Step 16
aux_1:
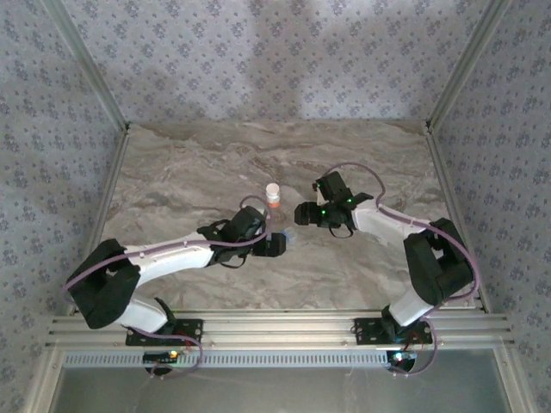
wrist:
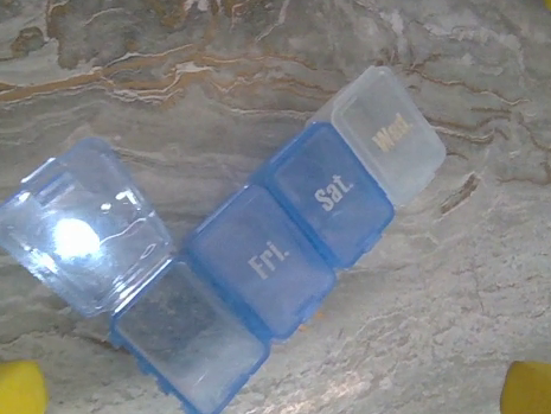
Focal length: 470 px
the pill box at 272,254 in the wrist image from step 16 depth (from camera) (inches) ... 5.1
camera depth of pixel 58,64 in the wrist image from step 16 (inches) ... 5.2
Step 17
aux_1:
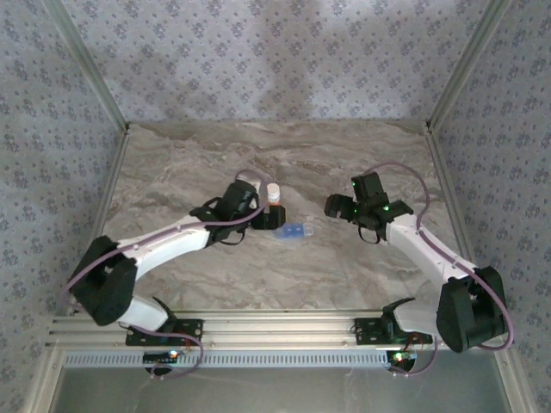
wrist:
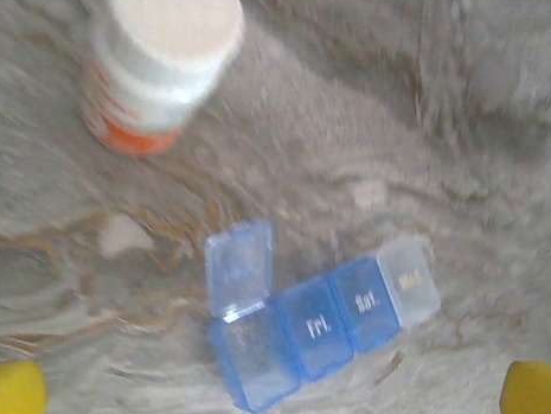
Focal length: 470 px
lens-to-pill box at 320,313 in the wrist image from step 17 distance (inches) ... 8.0
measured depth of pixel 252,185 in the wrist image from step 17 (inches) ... 8.9
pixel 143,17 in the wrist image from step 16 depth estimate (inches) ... 5.6
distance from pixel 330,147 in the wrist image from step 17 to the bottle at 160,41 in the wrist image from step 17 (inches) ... 5.4
